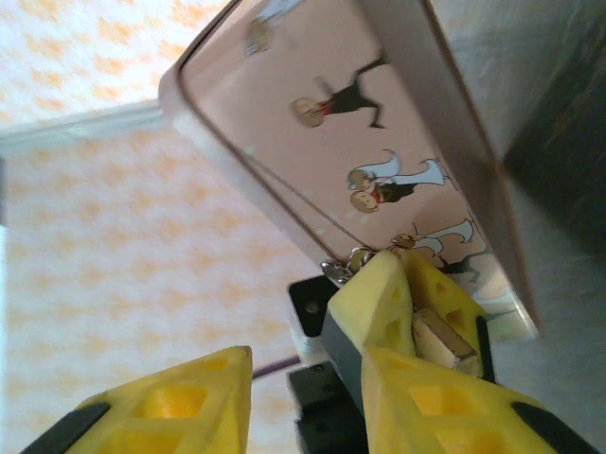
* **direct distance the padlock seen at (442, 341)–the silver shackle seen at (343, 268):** 7 cm
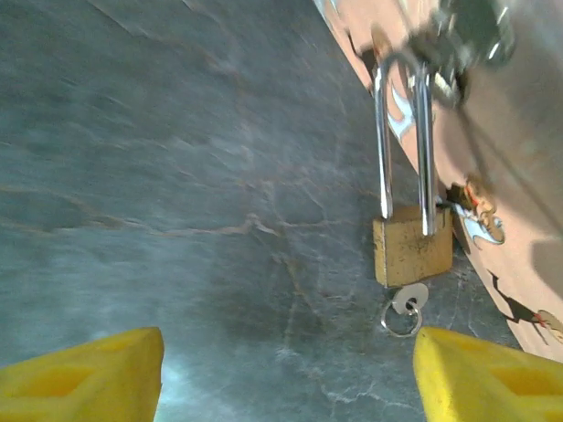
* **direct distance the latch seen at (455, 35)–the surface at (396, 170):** 7 cm
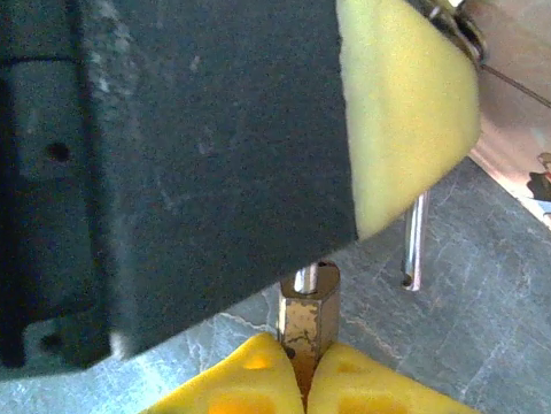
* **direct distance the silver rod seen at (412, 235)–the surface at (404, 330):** 4 cm
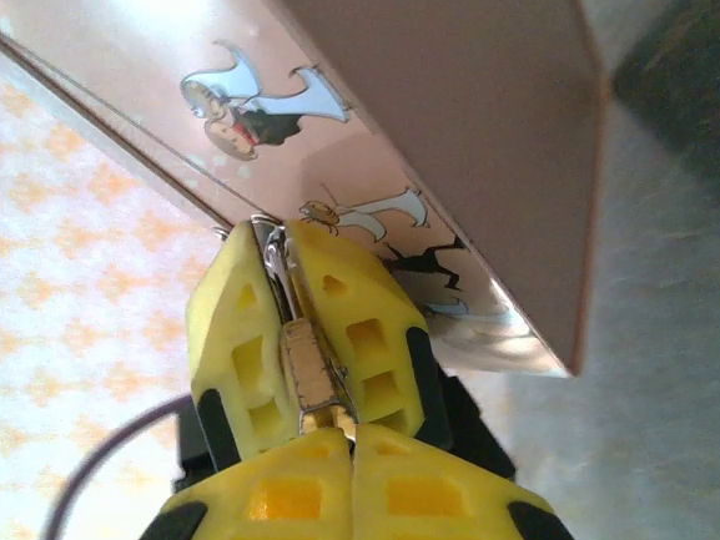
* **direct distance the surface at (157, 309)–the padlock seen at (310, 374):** 66 cm
